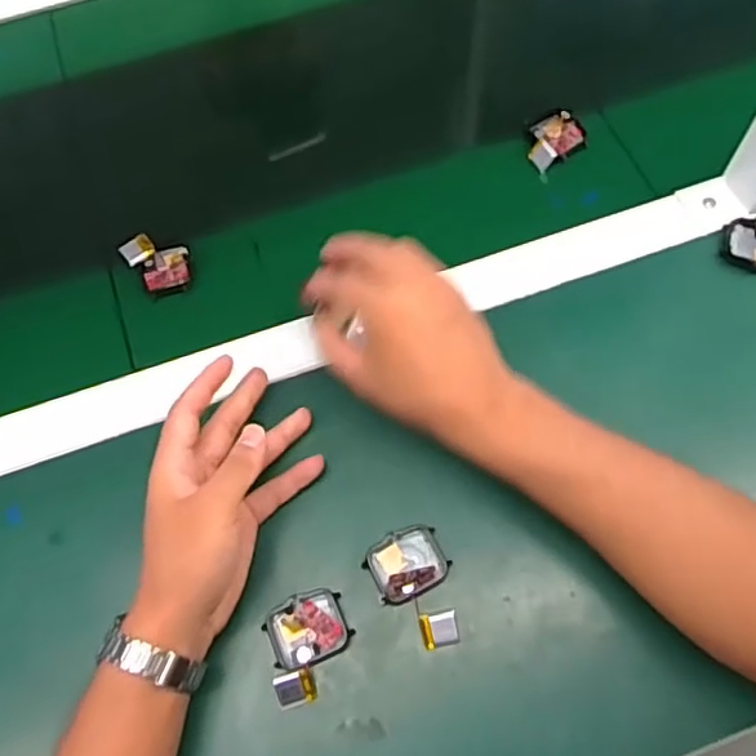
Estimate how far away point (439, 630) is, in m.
0.43
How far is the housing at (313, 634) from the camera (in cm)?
43.5
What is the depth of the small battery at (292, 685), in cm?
41.9
